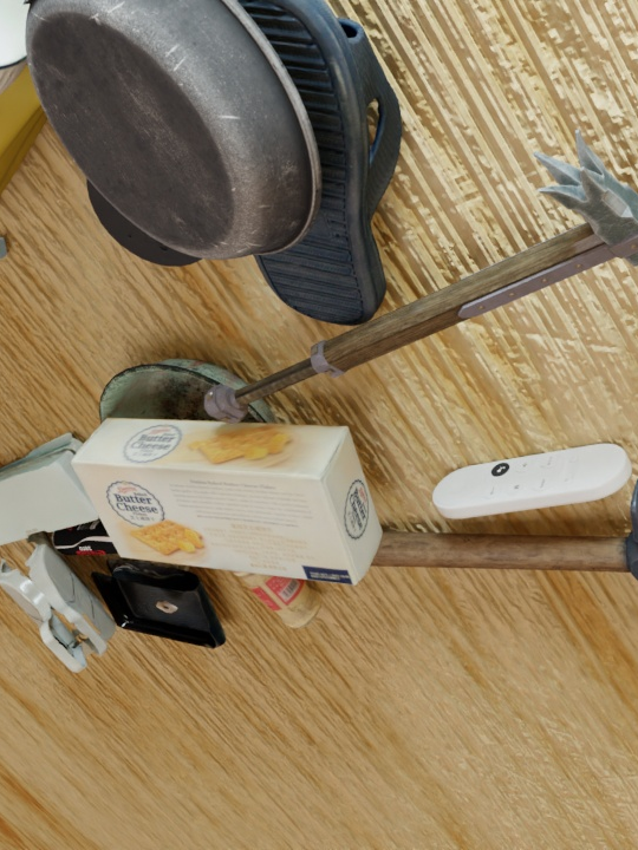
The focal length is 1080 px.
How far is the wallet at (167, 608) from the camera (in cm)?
100.9
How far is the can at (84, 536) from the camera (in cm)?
100.3
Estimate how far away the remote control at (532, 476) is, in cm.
71.4
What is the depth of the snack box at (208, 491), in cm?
78.7
